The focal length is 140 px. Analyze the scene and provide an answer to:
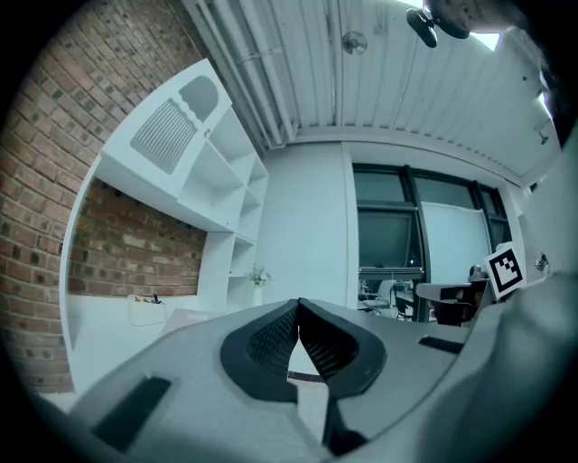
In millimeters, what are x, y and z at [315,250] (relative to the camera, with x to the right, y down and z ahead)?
(215, 175, 1219)

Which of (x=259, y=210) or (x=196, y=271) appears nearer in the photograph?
(x=196, y=271)

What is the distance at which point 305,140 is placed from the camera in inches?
60.99

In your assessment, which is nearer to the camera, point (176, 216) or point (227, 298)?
point (176, 216)

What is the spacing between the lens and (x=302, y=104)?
4.115 feet

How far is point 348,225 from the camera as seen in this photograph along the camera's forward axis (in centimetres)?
123.8

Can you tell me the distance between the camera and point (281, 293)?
1159 millimetres

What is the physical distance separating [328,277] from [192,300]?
3.368ft

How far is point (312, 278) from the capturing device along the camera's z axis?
1152 mm

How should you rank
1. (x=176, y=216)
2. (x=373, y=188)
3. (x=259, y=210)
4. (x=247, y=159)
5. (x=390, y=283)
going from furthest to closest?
(x=390, y=283)
(x=373, y=188)
(x=259, y=210)
(x=247, y=159)
(x=176, y=216)

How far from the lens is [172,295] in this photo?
0.609m

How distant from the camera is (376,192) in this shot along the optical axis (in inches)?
65.07

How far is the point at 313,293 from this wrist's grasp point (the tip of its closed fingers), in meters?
1.129

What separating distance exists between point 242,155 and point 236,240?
65.4 cm

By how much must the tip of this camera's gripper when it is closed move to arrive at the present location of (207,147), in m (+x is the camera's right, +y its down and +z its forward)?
(-0.413, -0.455, 0.425)

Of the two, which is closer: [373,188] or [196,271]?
[196,271]

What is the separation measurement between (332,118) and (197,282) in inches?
86.83

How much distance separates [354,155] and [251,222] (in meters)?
1.609

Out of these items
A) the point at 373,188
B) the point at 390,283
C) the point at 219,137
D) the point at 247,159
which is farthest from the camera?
the point at 390,283

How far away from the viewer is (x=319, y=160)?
59.44 inches

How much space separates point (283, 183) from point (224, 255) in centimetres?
105.6

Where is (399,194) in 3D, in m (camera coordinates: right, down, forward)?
(1.497, -0.511, 1.584)

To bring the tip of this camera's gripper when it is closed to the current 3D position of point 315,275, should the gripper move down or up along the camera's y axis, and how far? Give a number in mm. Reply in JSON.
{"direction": "down", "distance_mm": 330}

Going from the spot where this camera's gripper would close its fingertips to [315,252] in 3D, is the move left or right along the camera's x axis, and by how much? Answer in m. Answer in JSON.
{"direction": "right", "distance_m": 0.206}

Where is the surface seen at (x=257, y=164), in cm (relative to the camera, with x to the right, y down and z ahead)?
(-27.7, -55.0, 103.3)

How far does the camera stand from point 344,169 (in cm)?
141.9

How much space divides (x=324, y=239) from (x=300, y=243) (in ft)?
0.750
